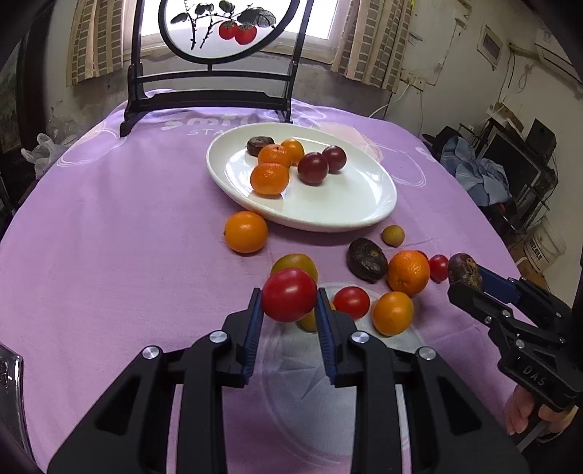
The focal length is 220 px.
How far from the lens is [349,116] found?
0.527 meters

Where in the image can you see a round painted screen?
(218, 29)

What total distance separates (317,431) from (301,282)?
114 millimetres

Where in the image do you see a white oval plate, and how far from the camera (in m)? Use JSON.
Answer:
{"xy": [345, 215], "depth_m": 0.259}

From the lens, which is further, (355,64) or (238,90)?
(355,64)

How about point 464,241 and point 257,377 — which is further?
point 464,241

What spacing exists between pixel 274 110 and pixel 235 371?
52.1 centimetres

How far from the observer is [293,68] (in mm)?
344

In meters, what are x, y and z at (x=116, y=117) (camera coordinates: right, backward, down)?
(-0.402, -0.349, -0.286)

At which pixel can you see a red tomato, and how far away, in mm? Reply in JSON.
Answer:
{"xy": [288, 294], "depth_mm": 106}

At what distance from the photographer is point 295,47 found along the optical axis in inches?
12.57

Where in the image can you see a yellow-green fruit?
(295,263)

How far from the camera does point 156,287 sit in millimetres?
161

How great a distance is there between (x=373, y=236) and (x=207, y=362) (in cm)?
23.5

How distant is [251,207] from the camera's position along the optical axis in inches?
7.75

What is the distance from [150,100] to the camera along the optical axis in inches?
13.69

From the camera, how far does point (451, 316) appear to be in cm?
19.5

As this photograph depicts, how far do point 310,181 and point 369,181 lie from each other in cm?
10.4

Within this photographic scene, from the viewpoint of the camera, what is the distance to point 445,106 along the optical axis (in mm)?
955

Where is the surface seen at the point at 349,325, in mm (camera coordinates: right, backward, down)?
(26, -88, 36)

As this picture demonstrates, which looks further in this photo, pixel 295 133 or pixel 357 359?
pixel 295 133
